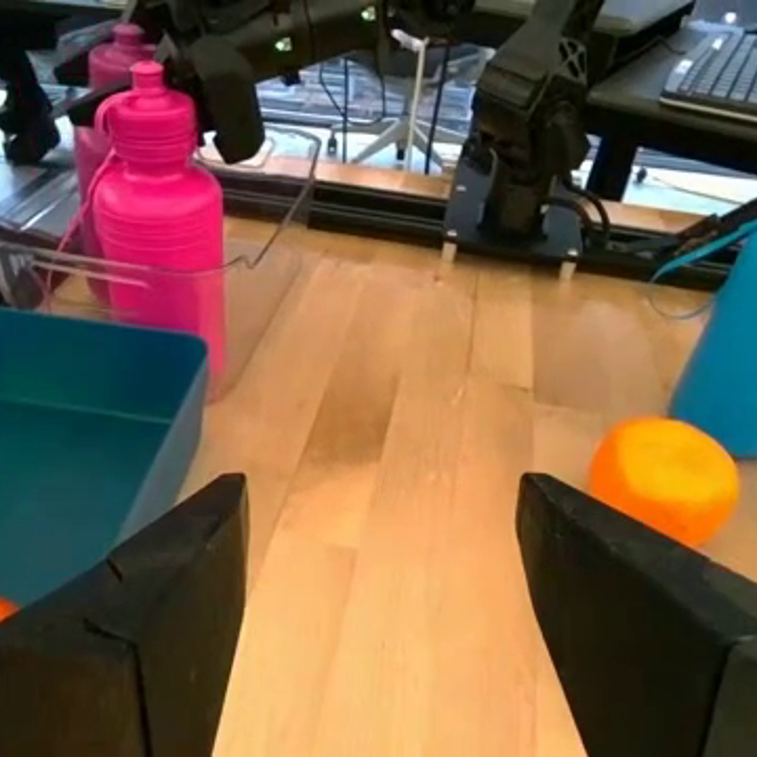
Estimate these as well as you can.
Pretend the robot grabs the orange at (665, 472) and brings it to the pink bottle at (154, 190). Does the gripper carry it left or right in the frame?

left

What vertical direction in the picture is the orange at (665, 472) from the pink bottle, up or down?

down

